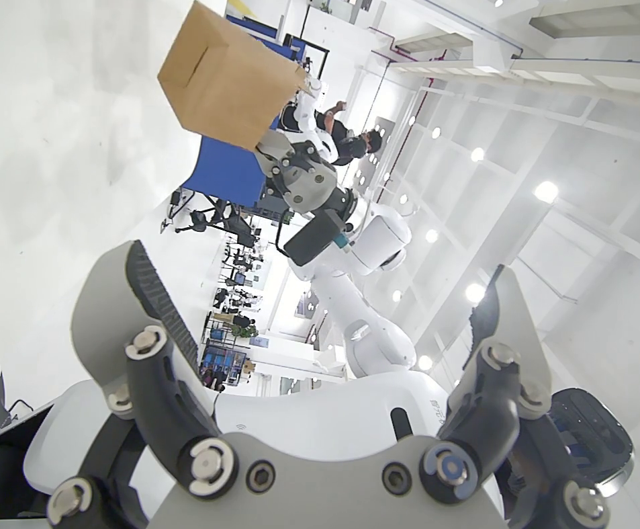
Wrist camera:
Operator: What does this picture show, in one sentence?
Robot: It shows a view past a gripper's fingers of a white robot arm holding a brown box in a large, bright room.
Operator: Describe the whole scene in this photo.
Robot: A camera mounted on a gripper looks out over a bright indoor space that appears tilted on its side, with the gripper's two fingers at the lower edge. Another white robot arm is holding a brown box near the top. People, blue surfaces and more equipment can be seen in the background under rows of ceiling lights.
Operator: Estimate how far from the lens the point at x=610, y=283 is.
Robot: Looks like 3.82 meters.
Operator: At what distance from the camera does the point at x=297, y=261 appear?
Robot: 0.35 meters from the camera.
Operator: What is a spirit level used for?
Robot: A spirit level is used to check whether a surface is perfectly horizontal or vertical.
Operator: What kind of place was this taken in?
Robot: It was taken in a large, white indoor workspace with many ceiling lights.
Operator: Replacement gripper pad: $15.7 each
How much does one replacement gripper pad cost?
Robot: One replacement gripper pad costs $15.7.
